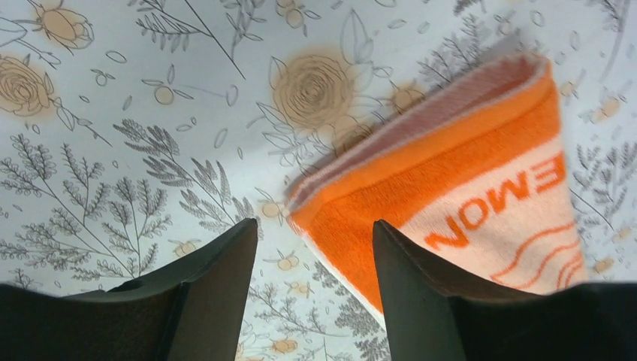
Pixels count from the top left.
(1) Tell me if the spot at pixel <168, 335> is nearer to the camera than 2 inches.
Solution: No.
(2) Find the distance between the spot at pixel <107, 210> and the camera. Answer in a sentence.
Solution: It's roughly 7.4 inches from the lens.
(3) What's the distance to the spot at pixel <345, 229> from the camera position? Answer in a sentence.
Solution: The camera is 7.9 inches from the spot at pixel <345, 229>.
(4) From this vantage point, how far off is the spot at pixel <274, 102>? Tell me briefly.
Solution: 6.9 inches or so.
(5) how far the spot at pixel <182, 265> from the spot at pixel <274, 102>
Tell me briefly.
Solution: Looks like 4.3 inches.
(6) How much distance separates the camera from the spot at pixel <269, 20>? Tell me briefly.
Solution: Looks like 6.1 inches.
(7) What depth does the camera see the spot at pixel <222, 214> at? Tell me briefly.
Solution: Looks like 8.0 inches.
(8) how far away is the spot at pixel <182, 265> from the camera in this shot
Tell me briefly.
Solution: Roughly 3.6 inches.
